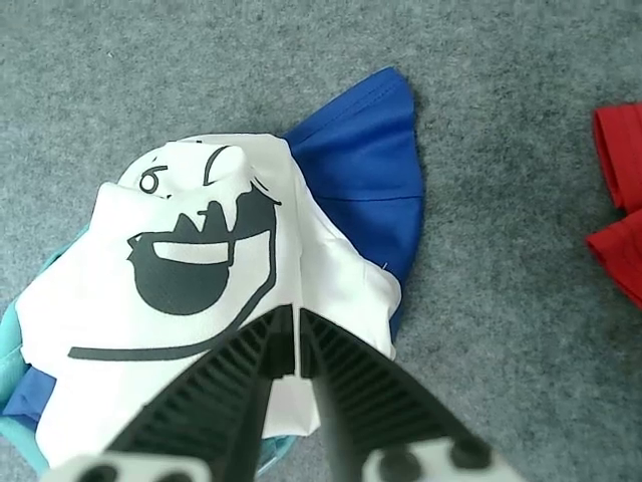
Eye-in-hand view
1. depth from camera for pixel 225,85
About 31.2 cm
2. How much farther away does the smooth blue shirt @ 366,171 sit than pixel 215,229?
About 7.9 cm
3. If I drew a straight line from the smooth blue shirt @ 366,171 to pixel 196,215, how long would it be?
About 11.8 cm
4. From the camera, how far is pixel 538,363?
About 24.6 cm
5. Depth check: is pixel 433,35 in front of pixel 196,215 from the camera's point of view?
No
